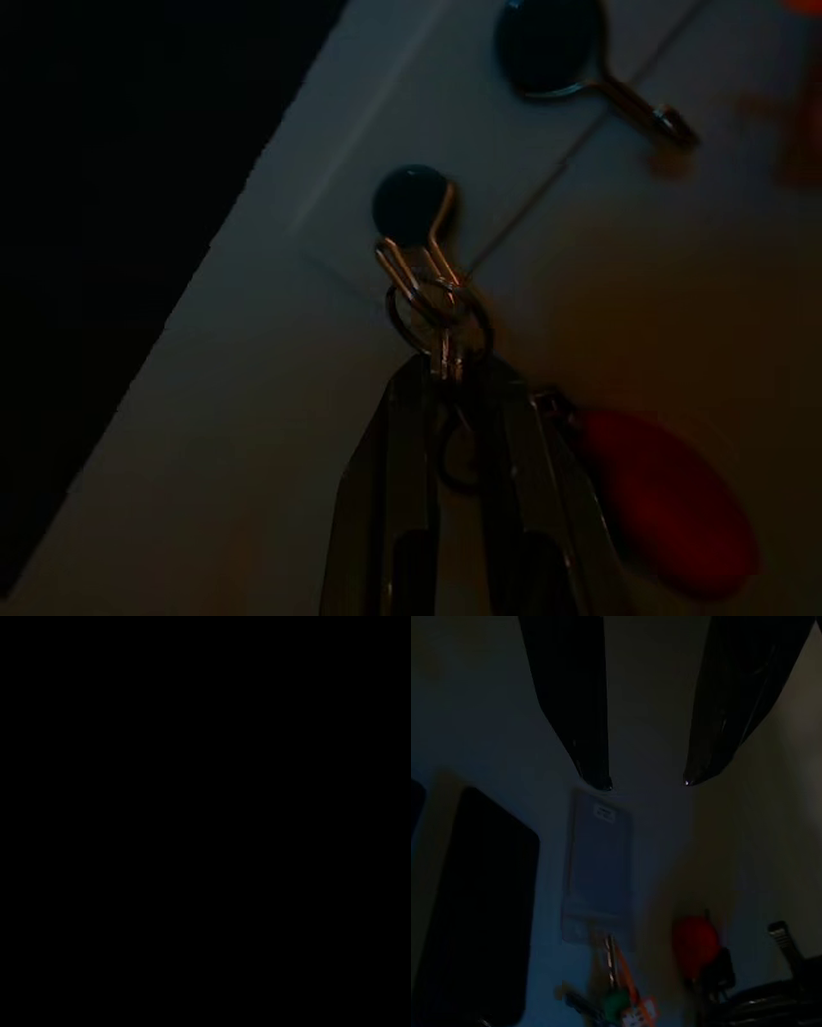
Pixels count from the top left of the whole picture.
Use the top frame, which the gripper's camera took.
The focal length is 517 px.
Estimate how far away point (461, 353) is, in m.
0.10
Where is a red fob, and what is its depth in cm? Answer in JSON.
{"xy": [661, 498], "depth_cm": 8.7}
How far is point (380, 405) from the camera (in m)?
0.09
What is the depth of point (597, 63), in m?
0.10
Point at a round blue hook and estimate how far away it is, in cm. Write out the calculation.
Pixel: (414, 206)
Edge pixels: (412, 165), (419, 314)
Apparent size = sqrt((419 - 412)^2 + (314 - 165)^2) = 149 px
True size: about 3.2 cm
Distance = focal length * true size / apparent size = 517 * 3.2 / 149 = 11.1 cm
